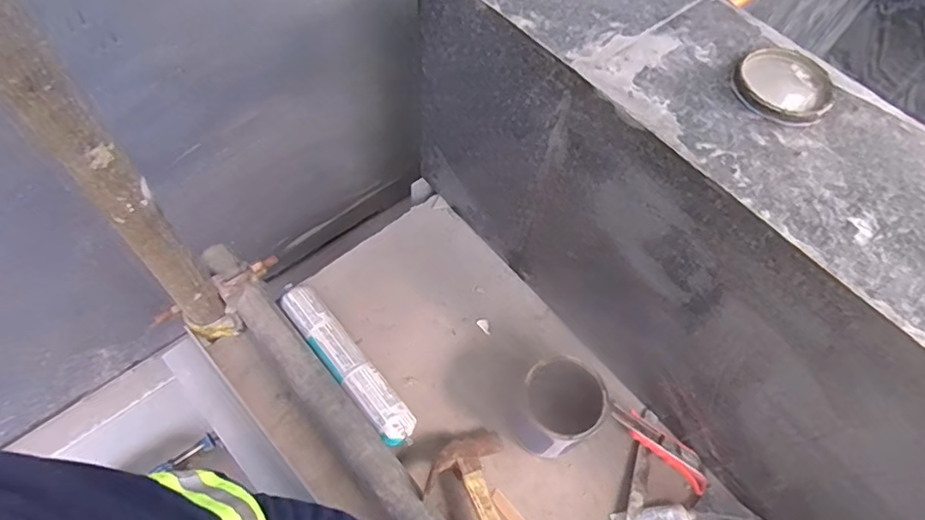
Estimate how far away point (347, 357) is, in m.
0.744
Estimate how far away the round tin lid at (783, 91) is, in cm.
50.0
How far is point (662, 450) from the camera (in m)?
0.717
